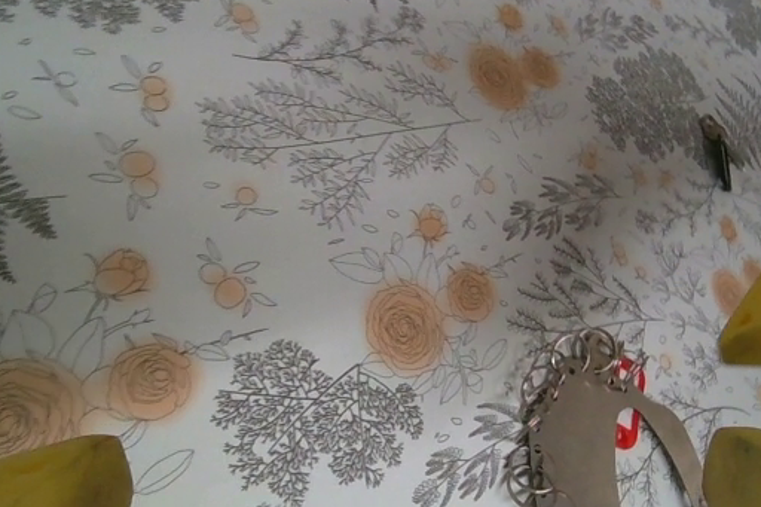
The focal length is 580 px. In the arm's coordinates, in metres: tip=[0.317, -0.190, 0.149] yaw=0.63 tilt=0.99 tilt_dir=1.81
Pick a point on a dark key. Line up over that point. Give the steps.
Dark key: pixel (720, 153)
Going straight down, the gripper lands at: (224, 489)
Offset right in the image ≈ 0.347 m
Offset up in the image ≈ 0.242 m
Image right, in the arm's axes = (cos(yaw), sin(yaw)) = (cos(0.63), sin(0.63)) = (0.808, 0.589)
Image up, in the arm's axes = (-sin(yaw), cos(yaw)) = (-0.589, 0.808)
Move = offset right × image right + offset up × image up = 0.347 × (0.808, 0.589) + 0.242 × (-0.589, 0.808) = (0.138, 0.400) m
Goal = tip + move = (0.317, -0.190) + (0.138, 0.400) = (0.455, 0.210) m
Distance to move = √(0.138² + 0.400²) = 0.423 m
Lined up to begin with (within 0.02 m)? 0.423 ≥ 0.02, so no
